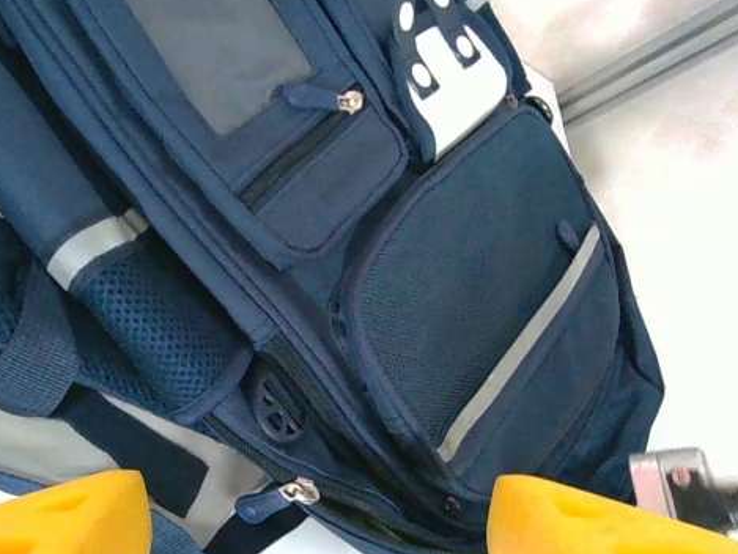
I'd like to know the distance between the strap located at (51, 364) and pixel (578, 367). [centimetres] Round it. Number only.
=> 29
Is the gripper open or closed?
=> It is open.
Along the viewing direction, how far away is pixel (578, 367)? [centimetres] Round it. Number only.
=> 38
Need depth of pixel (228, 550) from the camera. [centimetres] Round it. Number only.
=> 25
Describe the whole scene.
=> A dark blue backpack with several zippers, mesh sections and pale grey strips lies on a light surface and fills most of the view. Two yellow gripper fingers reach in at the bottom left and bottom right. A blurry metallic and black object is near the lower right edge.
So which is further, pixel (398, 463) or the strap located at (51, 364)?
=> pixel (398, 463)
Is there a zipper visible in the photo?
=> Yes, there is.
